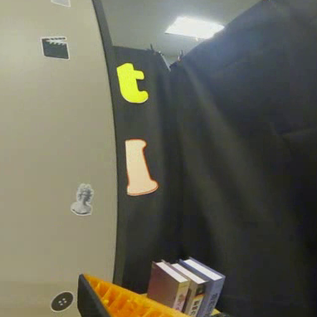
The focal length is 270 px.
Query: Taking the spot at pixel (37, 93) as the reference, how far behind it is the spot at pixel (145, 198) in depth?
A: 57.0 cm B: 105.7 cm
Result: B
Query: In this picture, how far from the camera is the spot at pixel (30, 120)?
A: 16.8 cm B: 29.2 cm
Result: B
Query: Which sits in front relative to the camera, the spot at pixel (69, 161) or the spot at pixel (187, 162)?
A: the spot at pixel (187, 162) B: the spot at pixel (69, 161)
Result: B
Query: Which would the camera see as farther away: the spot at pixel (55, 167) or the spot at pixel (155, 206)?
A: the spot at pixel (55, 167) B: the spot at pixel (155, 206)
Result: B
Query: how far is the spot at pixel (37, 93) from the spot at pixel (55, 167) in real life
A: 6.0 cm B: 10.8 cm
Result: B
